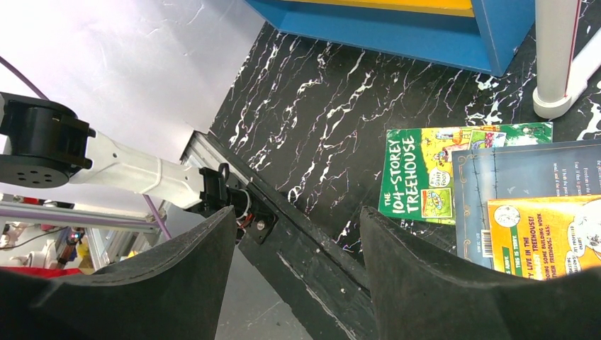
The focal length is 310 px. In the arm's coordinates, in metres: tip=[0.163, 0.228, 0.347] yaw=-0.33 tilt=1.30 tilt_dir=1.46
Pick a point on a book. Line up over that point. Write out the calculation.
Book: at (418, 191)
Going straight down, the gripper lands at: (455, 254)
Offset right in the picture: about -0.027 m
Offset up in the picture: about 0.085 m
Picture right, in the arm's axes = (cos(yaw), sin(yaw)) = (cos(-0.33), sin(-0.33)) = (0.946, -0.324)
Picture up, in the arm's axes = (-sin(yaw), cos(yaw)) = (0.324, 0.946)
Move = offset right * picture right + offset up * picture up = -0.027 * (0.946, -0.324) + 0.085 * (0.324, 0.946) = (0.002, 0.089) m
Target = tip + move = (0.163, 0.228) + (0.002, 0.089) = (0.165, 0.317) m
Length of the move = sqrt(0.002^2 + 0.089^2) = 0.089 m
Already lined up (within 0.02 m)? 0.089 >= 0.02, so no
